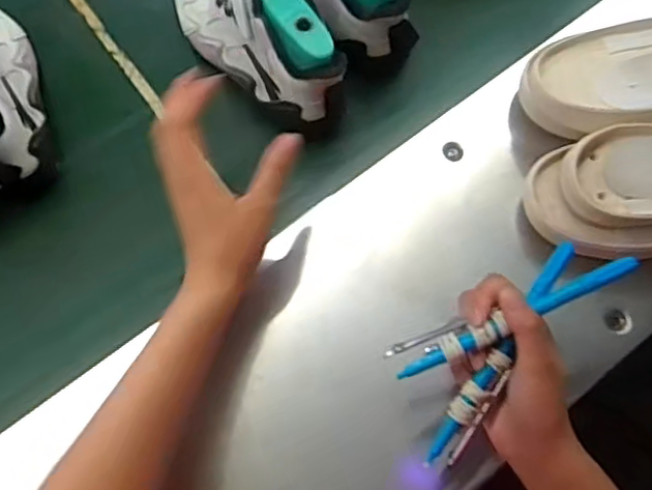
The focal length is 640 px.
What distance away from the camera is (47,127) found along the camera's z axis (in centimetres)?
58.9

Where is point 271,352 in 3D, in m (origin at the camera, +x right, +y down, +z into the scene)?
(-0.041, 0.080, 0.491)

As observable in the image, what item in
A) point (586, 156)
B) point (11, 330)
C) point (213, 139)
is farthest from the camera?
point (213, 139)

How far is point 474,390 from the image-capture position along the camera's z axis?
0.42 metres

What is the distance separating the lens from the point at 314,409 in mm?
475

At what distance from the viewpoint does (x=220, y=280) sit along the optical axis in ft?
1.44

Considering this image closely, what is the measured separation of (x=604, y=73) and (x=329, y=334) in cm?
29.5

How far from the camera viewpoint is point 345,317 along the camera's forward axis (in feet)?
1.62

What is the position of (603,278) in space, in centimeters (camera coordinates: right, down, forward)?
(17.6, 2.1, 40.6)

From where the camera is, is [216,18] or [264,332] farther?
[216,18]

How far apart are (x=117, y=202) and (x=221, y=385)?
0.626ft

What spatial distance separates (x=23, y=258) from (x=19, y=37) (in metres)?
0.21

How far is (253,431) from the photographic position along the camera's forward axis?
0.48 meters

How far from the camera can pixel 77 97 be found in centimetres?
60.1

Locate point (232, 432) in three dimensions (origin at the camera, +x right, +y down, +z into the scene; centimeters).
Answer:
(-6.8, 13.6, 48.3)

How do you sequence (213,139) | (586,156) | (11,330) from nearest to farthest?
(586,156)
(11,330)
(213,139)

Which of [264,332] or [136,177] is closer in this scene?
[264,332]

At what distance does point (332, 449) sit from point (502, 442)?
117 millimetres

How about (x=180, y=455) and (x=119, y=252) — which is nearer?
(x=180, y=455)

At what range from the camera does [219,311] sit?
443 millimetres

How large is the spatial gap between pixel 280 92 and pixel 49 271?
25.1cm

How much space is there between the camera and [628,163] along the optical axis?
463 mm

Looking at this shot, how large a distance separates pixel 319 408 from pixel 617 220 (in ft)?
0.85
